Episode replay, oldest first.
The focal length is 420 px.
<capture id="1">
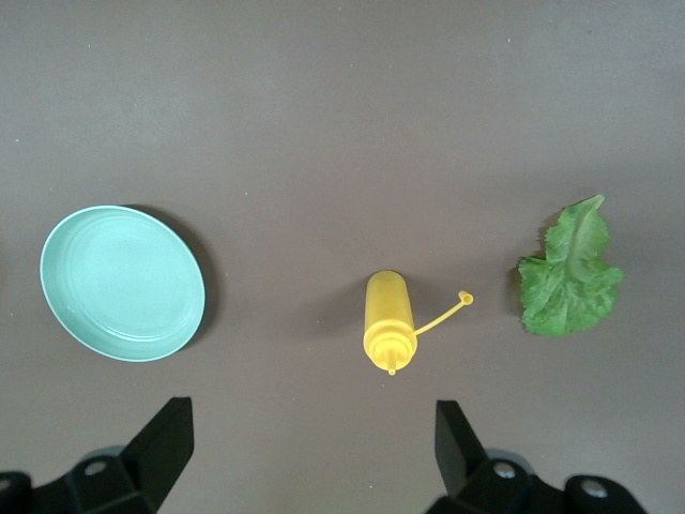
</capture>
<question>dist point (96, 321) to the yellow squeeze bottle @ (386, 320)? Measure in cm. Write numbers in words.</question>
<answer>thirty-nine centimetres</answer>
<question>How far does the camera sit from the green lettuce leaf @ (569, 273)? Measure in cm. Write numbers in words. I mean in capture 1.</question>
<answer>forty-seven centimetres</answer>
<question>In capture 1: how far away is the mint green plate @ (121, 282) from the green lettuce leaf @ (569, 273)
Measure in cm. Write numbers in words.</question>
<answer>fifty-three centimetres</answer>
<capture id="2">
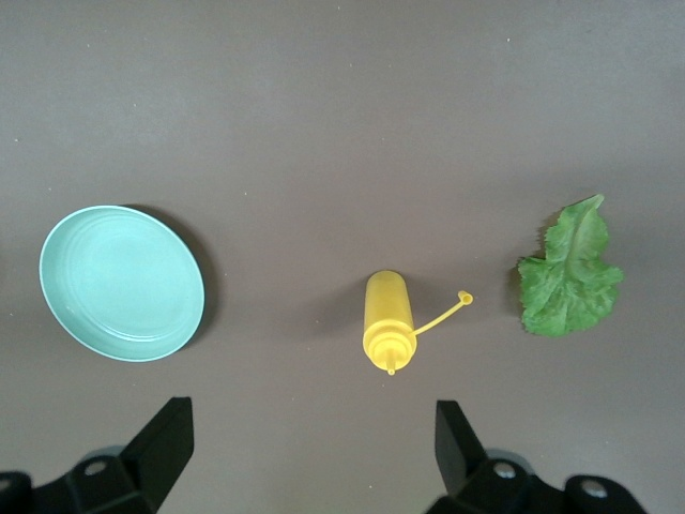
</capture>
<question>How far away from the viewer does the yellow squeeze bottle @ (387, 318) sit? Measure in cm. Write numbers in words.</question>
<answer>thirty-seven centimetres</answer>
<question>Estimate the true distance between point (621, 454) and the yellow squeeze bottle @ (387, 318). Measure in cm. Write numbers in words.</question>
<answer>forty-four centimetres</answer>
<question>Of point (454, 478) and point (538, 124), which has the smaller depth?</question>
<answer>point (454, 478)</answer>
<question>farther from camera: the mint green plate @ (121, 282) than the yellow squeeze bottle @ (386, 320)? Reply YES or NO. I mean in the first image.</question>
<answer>YES</answer>
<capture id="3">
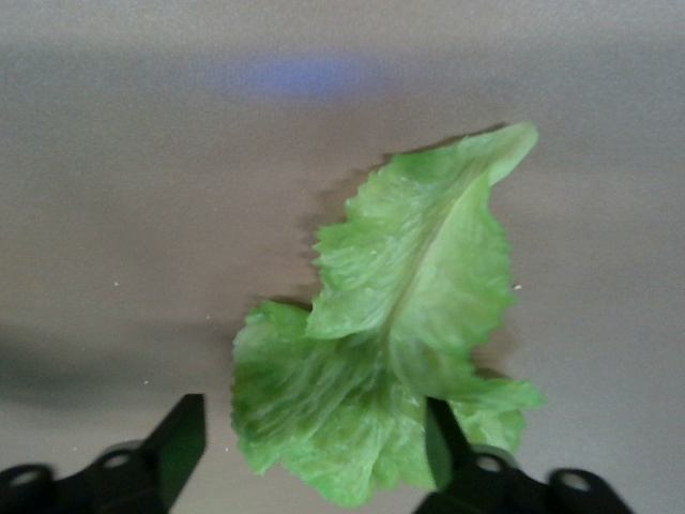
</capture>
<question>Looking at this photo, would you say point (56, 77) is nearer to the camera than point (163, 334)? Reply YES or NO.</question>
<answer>YES</answer>
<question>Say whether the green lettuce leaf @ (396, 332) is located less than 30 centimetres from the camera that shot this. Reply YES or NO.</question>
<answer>YES</answer>
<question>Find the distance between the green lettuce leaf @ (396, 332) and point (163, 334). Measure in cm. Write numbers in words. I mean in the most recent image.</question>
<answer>nine centimetres</answer>
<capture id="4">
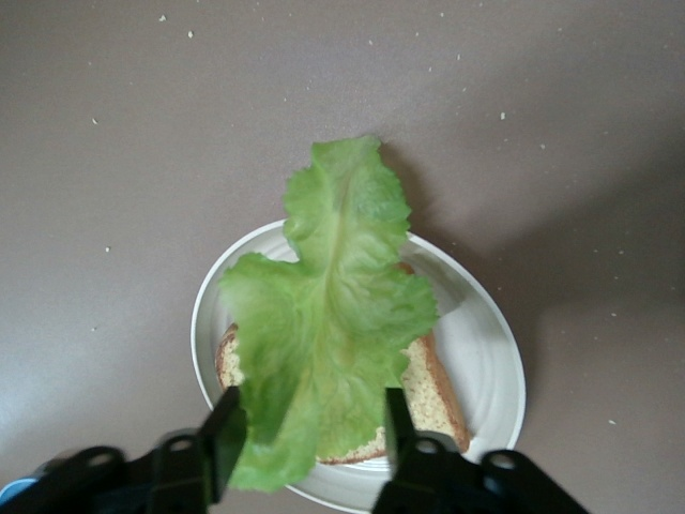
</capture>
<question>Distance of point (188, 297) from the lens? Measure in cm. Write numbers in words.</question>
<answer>twenty-nine centimetres</answer>
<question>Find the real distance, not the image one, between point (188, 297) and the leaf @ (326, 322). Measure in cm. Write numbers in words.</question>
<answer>sixteen centimetres</answer>
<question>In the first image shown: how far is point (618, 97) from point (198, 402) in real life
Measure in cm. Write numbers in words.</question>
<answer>sixty-two centimetres</answer>
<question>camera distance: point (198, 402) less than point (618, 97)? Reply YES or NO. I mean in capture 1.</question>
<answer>NO</answer>
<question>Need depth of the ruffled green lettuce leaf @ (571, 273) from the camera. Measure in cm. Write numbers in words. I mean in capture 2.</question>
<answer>forty-seven centimetres</answer>
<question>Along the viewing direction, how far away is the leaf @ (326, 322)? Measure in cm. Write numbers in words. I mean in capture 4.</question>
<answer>sixteen centimetres</answer>
